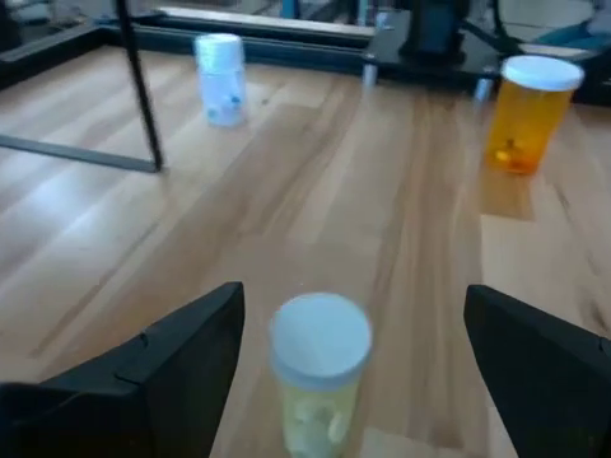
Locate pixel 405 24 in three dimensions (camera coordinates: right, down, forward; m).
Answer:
(0.111, -0.227, 0.452)

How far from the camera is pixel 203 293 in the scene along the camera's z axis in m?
0.196

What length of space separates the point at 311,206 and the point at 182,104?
18.2cm

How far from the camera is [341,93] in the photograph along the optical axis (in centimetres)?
38.0

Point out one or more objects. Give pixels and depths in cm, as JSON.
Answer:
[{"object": "yellow-green bottle", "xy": [318, 373], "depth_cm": 9.8}]

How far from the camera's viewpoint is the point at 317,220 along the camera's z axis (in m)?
0.238

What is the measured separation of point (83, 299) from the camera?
0.637ft

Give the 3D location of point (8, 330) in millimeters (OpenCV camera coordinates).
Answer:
(-127, 43, 181)

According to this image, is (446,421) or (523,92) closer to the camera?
(446,421)

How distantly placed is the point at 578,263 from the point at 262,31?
16.08 inches

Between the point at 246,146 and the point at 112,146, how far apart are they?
0.316 ft

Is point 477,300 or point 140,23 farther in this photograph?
point 140,23

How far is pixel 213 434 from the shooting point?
0.280ft

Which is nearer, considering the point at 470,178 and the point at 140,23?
the point at 470,178

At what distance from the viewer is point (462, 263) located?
0.210 metres

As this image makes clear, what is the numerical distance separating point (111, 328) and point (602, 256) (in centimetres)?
24.9

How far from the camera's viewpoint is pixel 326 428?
12.5 cm

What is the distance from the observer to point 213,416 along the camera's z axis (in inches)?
3.31
